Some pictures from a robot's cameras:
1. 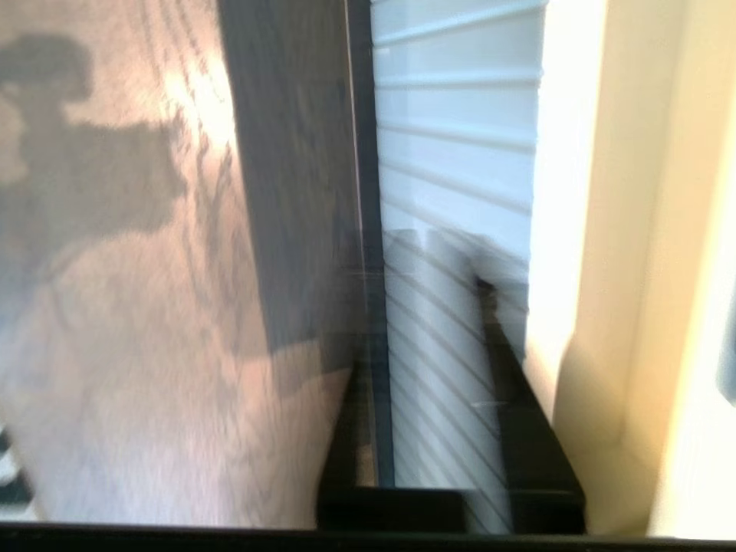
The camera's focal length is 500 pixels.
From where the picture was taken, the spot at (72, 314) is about 515 millimeters away.
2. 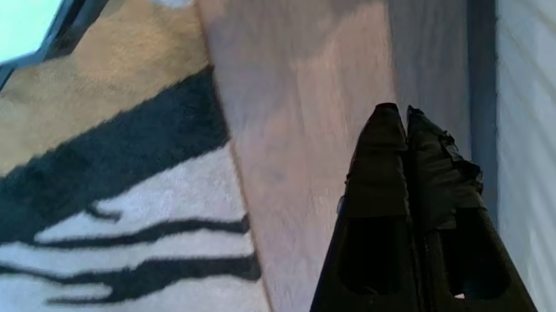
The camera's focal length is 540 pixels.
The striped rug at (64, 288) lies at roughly 760 millimeters from the camera.
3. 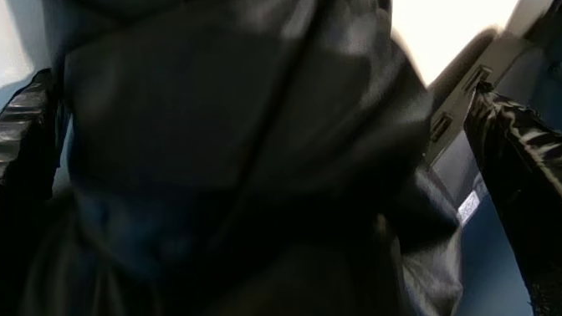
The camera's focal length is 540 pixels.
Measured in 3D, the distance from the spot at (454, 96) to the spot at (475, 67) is 18 millimeters.
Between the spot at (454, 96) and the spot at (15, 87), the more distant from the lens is the spot at (454, 96).
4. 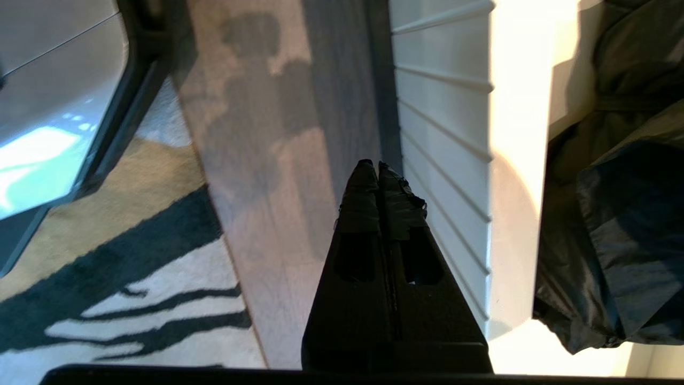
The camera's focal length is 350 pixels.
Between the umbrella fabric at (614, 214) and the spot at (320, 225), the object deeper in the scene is the spot at (320, 225).
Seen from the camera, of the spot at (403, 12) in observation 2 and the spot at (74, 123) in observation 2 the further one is the spot at (74, 123) in observation 2.
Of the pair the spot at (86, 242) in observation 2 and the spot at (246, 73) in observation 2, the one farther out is the spot at (86, 242) in observation 2.
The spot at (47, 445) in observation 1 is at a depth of 544 millimeters.
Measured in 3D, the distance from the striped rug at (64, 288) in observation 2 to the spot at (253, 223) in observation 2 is 285 millimeters.
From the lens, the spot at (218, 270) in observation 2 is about 708 millimeters away.
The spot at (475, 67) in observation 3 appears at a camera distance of 259 millimeters.
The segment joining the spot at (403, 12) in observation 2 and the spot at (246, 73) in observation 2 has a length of 177 millimeters.
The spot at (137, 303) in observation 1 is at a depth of 536 millimeters.
